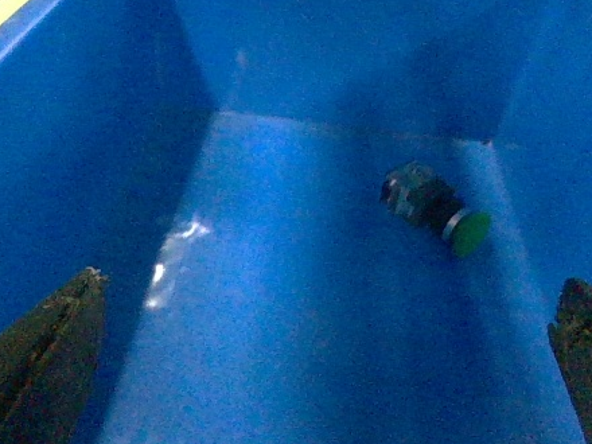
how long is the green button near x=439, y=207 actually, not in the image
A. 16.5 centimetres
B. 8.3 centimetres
B. 8.3 centimetres
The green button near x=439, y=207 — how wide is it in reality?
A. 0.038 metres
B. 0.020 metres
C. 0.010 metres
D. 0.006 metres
A. 0.038 metres
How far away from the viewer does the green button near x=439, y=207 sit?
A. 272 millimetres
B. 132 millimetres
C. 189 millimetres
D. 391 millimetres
D. 391 millimetres
